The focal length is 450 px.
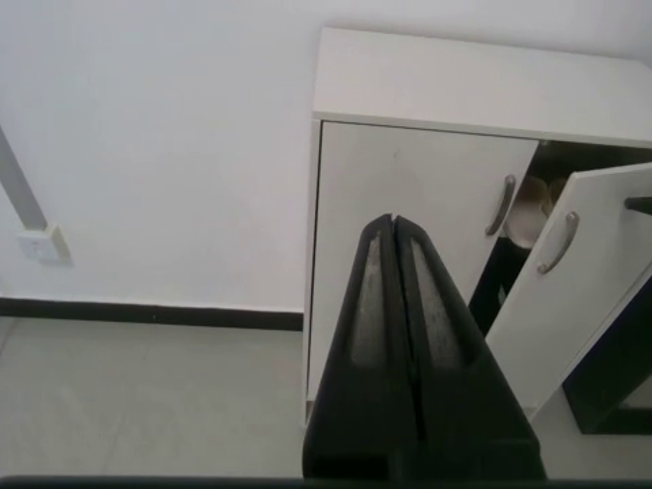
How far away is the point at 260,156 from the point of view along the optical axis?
80.3 cm

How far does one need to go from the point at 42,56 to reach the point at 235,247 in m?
0.46

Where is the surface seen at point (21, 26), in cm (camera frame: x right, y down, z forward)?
(-44.0, -31.6, 67.3)

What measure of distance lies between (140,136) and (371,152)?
48.9 centimetres

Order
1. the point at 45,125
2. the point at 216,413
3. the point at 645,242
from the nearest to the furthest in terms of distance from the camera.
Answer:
the point at 645,242, the point at 45,125, the point at 216,413

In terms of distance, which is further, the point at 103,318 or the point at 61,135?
the point at 103,318

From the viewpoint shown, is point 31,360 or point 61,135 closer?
point 61,135

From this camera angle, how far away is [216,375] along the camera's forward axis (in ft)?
3.41

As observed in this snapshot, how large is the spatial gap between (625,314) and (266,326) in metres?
0.80

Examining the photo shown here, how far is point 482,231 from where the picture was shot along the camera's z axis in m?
0.56

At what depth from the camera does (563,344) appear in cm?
71.3

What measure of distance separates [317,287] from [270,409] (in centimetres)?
50.0

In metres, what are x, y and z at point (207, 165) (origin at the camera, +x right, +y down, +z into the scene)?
(-0.213, -0.144, 0.818)

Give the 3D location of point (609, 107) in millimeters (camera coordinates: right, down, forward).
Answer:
(346, -167, 516)

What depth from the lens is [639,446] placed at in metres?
0.97

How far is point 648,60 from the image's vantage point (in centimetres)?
66.7

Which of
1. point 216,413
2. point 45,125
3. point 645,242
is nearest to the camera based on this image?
point 645,242

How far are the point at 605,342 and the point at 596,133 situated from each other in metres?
0.62

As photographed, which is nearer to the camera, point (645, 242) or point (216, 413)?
point (645, 242)

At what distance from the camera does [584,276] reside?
22.88 inches

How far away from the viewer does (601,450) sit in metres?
0.97

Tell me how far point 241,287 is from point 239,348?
0.526 feet

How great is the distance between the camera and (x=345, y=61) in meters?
0.55
